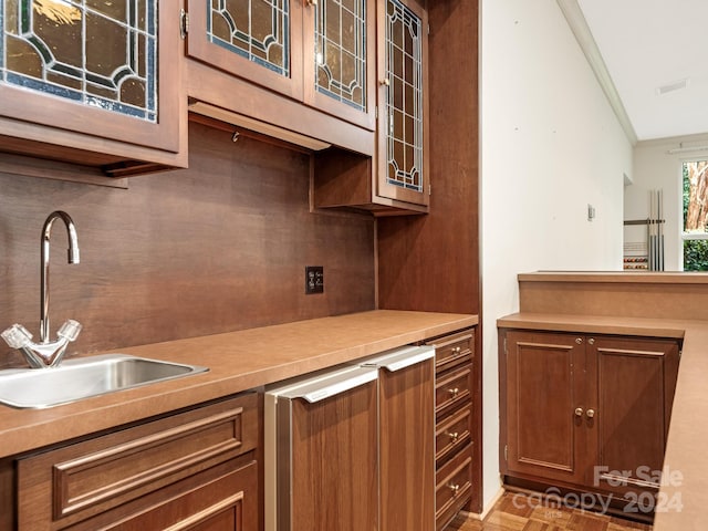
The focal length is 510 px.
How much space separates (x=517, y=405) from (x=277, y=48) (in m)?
1.93

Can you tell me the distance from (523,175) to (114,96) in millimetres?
2416

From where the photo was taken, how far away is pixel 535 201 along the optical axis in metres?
3.20

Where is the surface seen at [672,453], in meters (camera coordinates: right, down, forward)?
(0.45, 0.27, 0.72)

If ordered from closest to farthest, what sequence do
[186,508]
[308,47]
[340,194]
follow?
1. [186,508]
2. [308,47]
3. [340,194]

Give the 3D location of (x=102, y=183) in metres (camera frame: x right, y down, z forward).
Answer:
(-0.68, -0.22, 1.37)

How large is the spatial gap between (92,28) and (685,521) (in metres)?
1.29

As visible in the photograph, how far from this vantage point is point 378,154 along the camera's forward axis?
2023 millimetres

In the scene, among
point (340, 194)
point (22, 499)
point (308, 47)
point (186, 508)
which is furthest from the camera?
point (340, 194)

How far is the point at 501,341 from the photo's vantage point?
8.15ft

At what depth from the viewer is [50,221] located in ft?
3.90

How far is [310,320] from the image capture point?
212 centimetres

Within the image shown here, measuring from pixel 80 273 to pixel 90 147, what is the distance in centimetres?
42

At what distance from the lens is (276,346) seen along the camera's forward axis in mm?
1470

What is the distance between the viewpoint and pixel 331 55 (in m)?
1.76

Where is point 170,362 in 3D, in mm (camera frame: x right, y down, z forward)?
(-453, 240, 1254)

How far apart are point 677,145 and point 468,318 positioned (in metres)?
6.74

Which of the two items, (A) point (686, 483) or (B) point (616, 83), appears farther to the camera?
(B) point (616, 83)

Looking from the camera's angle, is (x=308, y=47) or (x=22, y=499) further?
(x=308, y=47)

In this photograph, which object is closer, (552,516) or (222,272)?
(222,272)

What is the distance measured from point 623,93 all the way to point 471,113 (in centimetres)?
406

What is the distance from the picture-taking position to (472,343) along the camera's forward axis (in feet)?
7.41

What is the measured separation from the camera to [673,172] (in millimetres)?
7230
